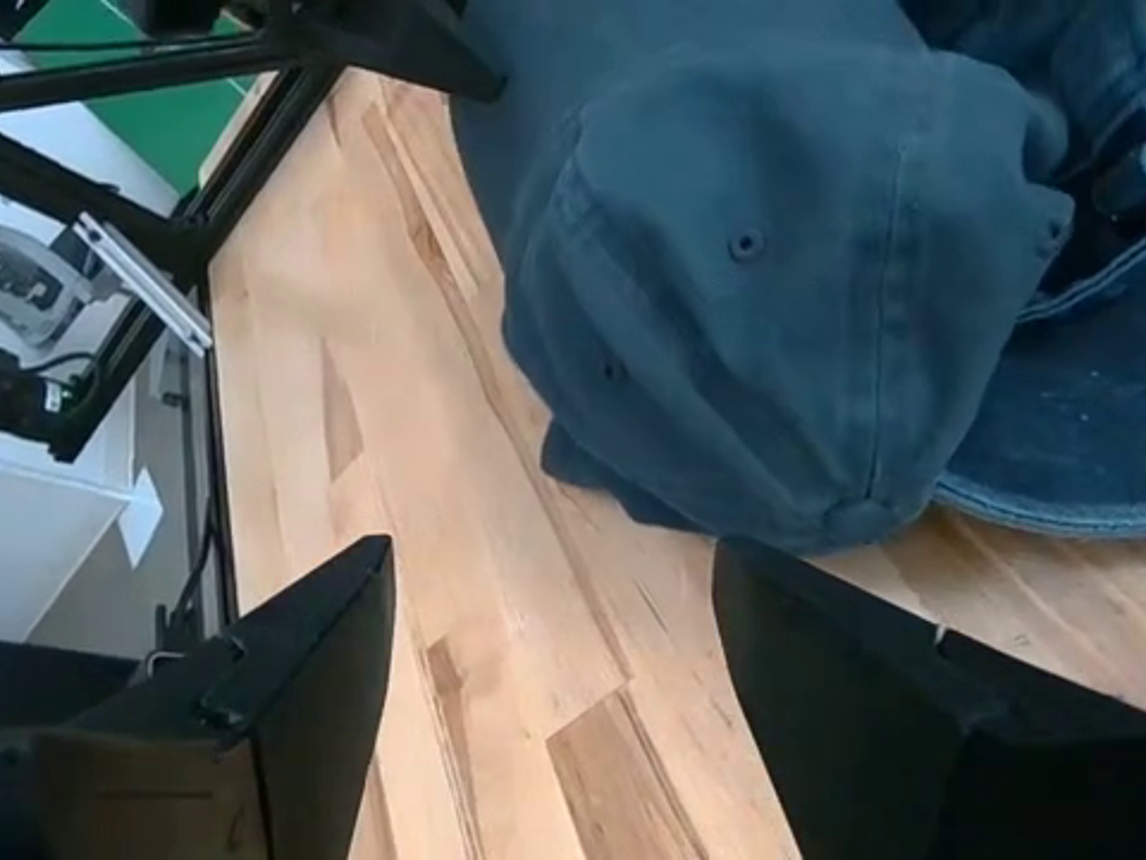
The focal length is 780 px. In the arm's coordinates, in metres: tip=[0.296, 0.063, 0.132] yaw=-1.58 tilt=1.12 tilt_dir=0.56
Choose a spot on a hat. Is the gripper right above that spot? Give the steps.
Hat: at (731, 273)
Spot straight below the gripper: (956, 692)
Offset right in the picture ≈ 0.010 m (as if seen from straight overhead; perspective puts the point's pixel left of the landing spot)
Offset up in the picture ≈ 0.070 m
Picture right, in the arm's axes = (cos(yaw), sin(yaw)) = (cos(-1.58), sin(-1.58)) = (-0.009, -1.000)
Picture up, in the arm's axes = (-sin(yaw), cos(yaw)) = (1.000, -0.009)
Move = offset right × picture right + offset up × picture up = 0.010 × (-0.009, -1.000) + 0.070 × (1.000, -0.009) = (0.070, -0.011) m
Target = tip + move = (0.296, 0.063) + (0.070, -0.011) = (0.366, 0.052) m
Distance to move = √(0.070² + (-0.011)²) = 0.071 m
Lined up (within 0.02 m)? 0.071 ≥ 0.02, so no
